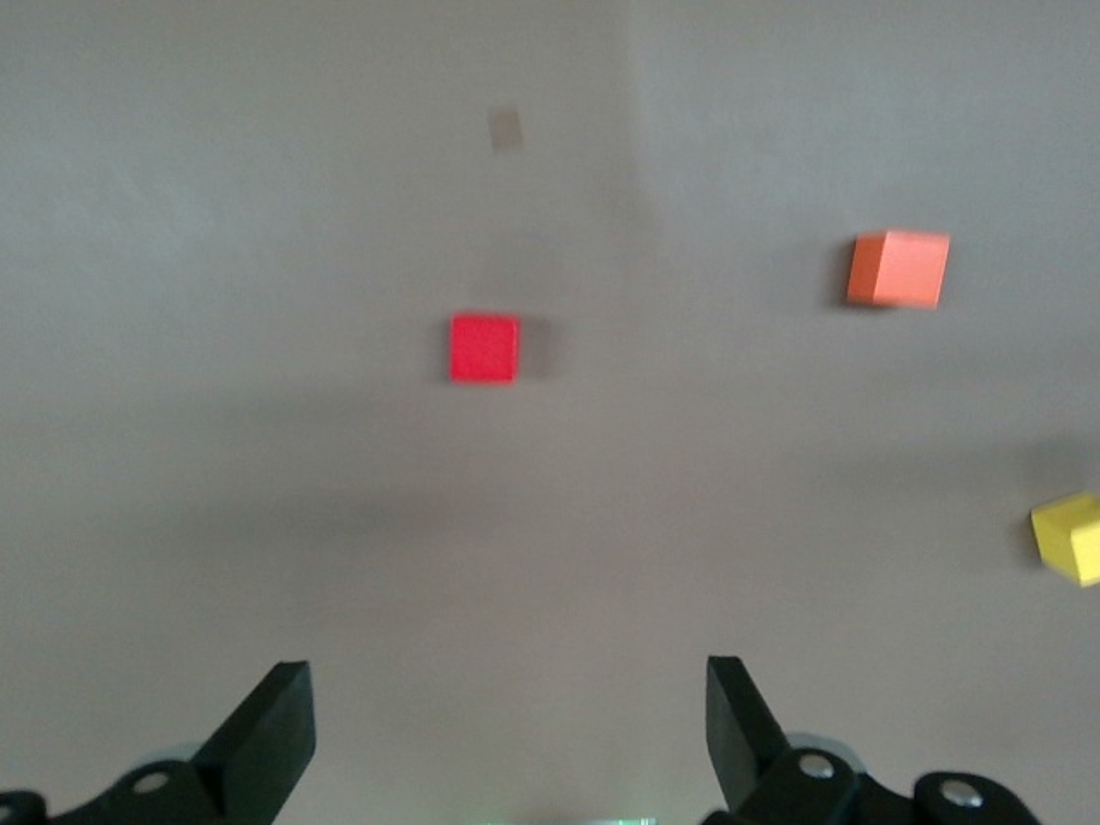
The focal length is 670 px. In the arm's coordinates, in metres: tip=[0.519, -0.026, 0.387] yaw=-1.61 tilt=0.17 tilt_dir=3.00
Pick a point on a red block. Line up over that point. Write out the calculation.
Red block: at (483, 339)
Where the gripper would land: (550, 375)
Gap right in the image ≈ -0.047 m
Gap up in the image ≈ 0.036 m
Image right, in the arm's axes = (cos(yaw), sin(yaw)) = (cos(-1.61), sin(-1.61)) = (-0.039, -0.999)
Image up, in the arm's axes = (-sin(yaw), cos(yaw)) = (0.999, -0.039)
Move = gap right · image right + gap up · image up = -0.047 · (-0.039, -0.999) + 0.036 · (0.999, -0.039) = (0.038, 0.046) m
New position = tip + move = (0.519, -0.026) + (0.038, 0.046) = (0.557, 0.020) m
Length of the move = √(0.038² + 0.046²) = 0.060 m
Lined up before moving (within 0.02 m)? 0.060 ≥ 0.02, so no
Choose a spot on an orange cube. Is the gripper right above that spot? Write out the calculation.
Orange cube: at (899, 265)
Where the gripper would land: (550, 375)
Gap right in the image ≈ 0.256 m
Gap up in the image ≈ 0.084 m
Image right, in the arm's axes = (cos(yaw), sin(yaw)) = (cos(-1.61), sin(-1.61)) = (-0.039, -0.999)
Image up, in the arm's axes = (-sin(yaw), cos(yaw)) = (0.999, -0.039)
Move = gap right · image right + gap up · image up = 0.256 · (-0.039, -0.999) + 0.084 · (0.999, -0.039) = (0.074, -0.259) m
New position = tip + move = (0.519, -0.026) + (0.074, -0.259) = (0.593, -0.285) m
Length of the move = √(0.074² + (-0.259)²) = 0.269 m
Lined up (within 0.02 m)? 0.269 ≥ 0.02, so no
